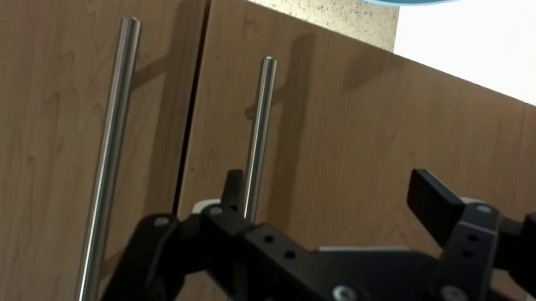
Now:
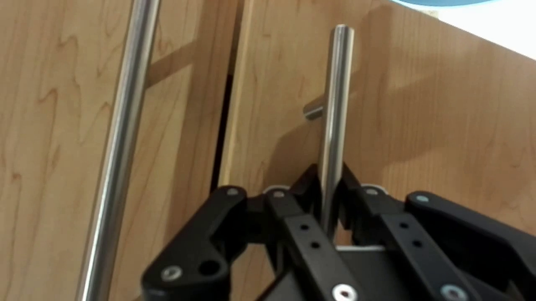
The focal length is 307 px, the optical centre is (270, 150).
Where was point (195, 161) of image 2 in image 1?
[167, 148]
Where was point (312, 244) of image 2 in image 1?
on the gripper
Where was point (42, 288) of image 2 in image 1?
[54, 239]
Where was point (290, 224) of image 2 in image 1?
on the gripper
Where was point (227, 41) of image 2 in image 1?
[193, 54]
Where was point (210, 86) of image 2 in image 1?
[179, 91]
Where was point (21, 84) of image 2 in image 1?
[31, 89]
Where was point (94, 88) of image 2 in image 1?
[87, 92]
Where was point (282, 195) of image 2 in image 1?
on the gripper
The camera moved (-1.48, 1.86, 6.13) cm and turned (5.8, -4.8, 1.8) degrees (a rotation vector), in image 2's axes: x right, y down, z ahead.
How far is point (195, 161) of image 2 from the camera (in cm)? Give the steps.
In image 1: (167, 148)
Lens distortion: small
With the camera's turn undone = (167, 148) rotated by (-5.8, 4.8, -1.8) degrees = (195, 182)
Disparity in y = 182 - 161 = 21 px
Pixels from centre = 182 - 150 = 32 px
Depth = (focal length * move down - pixels from centre * move ahead) / disparity = (307 * 1.86 - 32 * 6.13) / 21 = (571.02 - 196.16) / 21 = 374.86 / 21 = 17.9 cm
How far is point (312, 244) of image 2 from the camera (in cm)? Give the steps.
In image 1: it moves with the camera, so can't triangulate
Depth: about 8.9 cm
